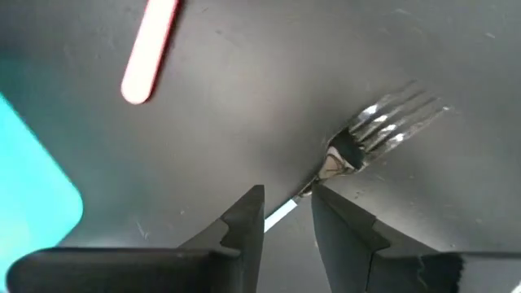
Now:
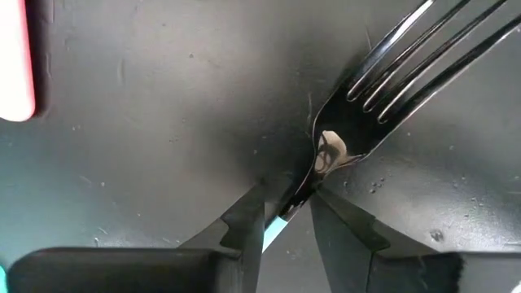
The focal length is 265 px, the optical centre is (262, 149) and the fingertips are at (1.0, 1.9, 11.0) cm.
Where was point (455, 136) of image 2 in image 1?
[415, 169]
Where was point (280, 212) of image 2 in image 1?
[294, 195]
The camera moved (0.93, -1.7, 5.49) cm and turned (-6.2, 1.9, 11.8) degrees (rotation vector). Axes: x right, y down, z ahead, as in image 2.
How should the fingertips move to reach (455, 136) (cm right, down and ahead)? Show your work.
In image 1: (415, 169)
Lens distortion: small
Without the rotation = (415, 169) rotated by (6.2, -1.9, -11.8) degrees = (402, 110)
Disparity in x = 402 - 455 = -53 px
Pixels from centre = 402 - 262 = 140 px
Depth = (focal length * move right - pixels from centre * move ahead) / disparity = (265 * 0.93 - 140 * 5.49) / (-53) = (246.45 - 768.6) / (-53) = -522.15 / (-53) = 9.9 cm
Right of the camera = (x - centre x) * depth / focal length = (455 - 262) * 9.9 / 265 = 7.2 cm
Down from the camera = (y - centre y) * depth / focal length = (136 - 149) * 9.9 / 265 = -0.5 cm
Offset = (right, down, depth) - fingertips = (7.2, -0.5, 9.9) - (1.0, 1.9, 11.0) = (6.2, -2.4, -1.1) cm
Between the fingers? no
